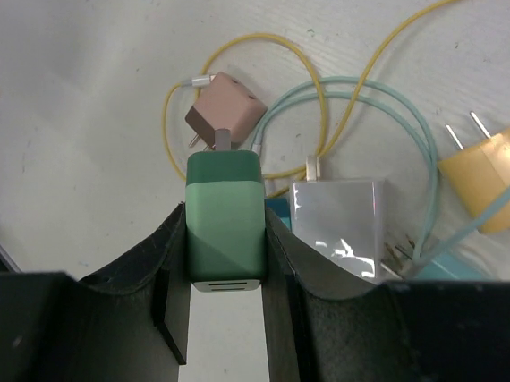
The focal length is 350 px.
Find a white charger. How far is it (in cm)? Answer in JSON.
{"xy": [337, 216], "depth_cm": 20.5}
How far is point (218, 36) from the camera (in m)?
0.270
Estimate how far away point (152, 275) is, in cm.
7.6
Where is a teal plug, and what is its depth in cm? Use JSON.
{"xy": [225, 182], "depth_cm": 12.3}
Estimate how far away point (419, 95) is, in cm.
20.4
